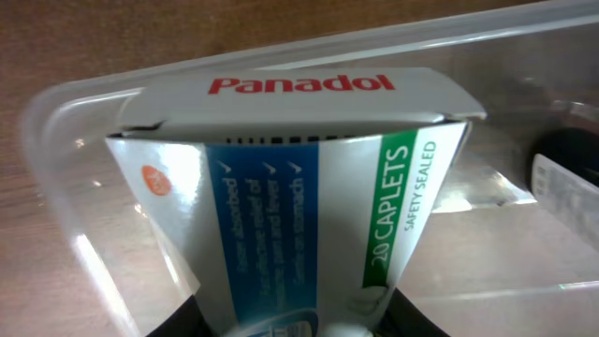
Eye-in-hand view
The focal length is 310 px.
sensor-to-point at (250, 316) distance	7 cm
the point at (416, 296) distance from lens	24 cm
depth to the point at (566, 101)	18 cm
the point at (0, 145) z distance from camera	19 cm
depth at the point at (375, 303)	7 cm
measured depth of the point at (138, 63)	17 cm
the point at (416, 296) distance from the point at (566, 101)	17 cm
Euclidean the point at (138, 63)–the point at (250, 316)	16 cm
